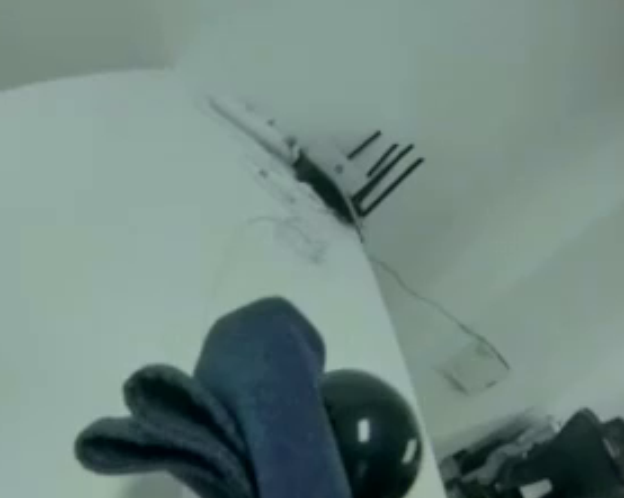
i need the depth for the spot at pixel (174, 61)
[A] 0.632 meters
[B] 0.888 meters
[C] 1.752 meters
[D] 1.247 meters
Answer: [B] 0.888 meters
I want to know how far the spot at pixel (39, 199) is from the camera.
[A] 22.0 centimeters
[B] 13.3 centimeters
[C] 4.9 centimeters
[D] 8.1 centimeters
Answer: [A] 22.0 centimeters
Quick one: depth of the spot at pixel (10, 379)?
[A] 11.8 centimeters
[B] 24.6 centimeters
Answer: [A] 11.8 centimeters
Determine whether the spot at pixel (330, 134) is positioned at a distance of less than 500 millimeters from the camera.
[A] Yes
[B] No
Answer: [B] No
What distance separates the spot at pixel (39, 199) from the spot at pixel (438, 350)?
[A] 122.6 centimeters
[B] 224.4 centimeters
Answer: [A] 122.6 centimeters
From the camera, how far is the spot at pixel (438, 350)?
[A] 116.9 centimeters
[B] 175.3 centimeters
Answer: [A] 116.9 centimeters
